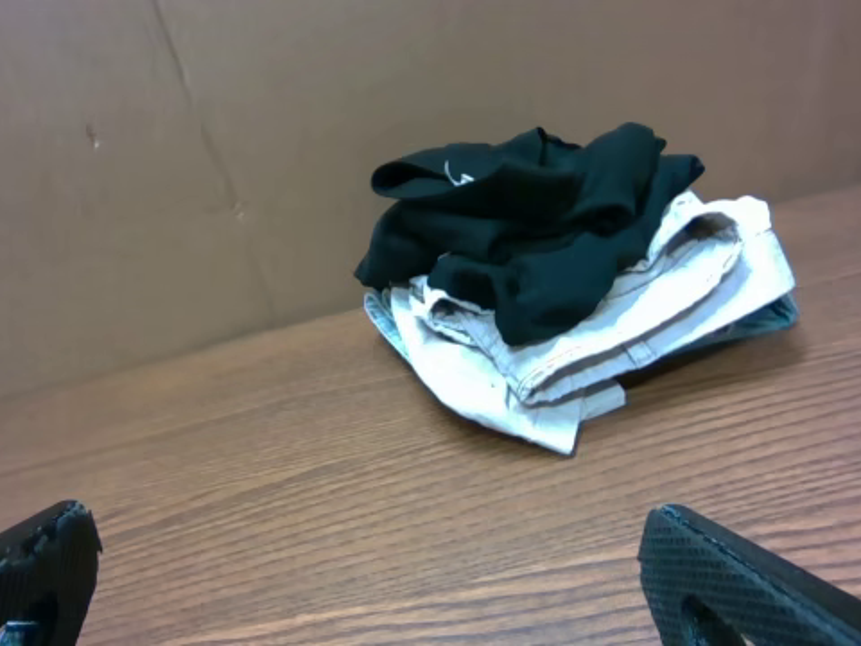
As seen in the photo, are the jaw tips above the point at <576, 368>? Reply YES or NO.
NO.
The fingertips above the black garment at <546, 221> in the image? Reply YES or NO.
NO.
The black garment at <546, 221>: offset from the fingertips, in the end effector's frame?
It's 4.6 in right, 1.2 in down and 12.2 in forward.
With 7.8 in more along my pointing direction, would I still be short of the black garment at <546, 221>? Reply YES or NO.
YES
